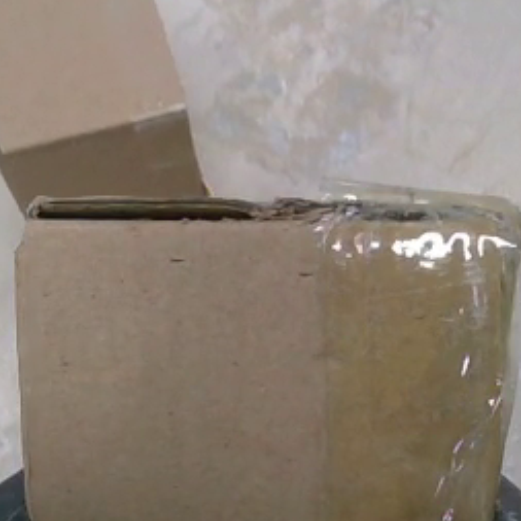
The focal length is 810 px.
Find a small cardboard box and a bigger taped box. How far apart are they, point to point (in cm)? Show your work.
Small cardboard box: pixel (87, 101), depth ~ 25.1 cm
Bigger taped box: pixel (266, 390), depth ~ 9.8 cm
Gap in the image plane ~ 10.2 cm
Depth gap = 25.1 - 9.8 = 15.3 cm
Straight-line distance = sqrt(gap in the image plane**2 + depth gap**2) = sqrt(10.2**2 + 15.3**2) = 18.4 cm
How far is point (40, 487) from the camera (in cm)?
10.2
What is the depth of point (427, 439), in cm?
10.1
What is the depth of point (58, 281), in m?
0.10
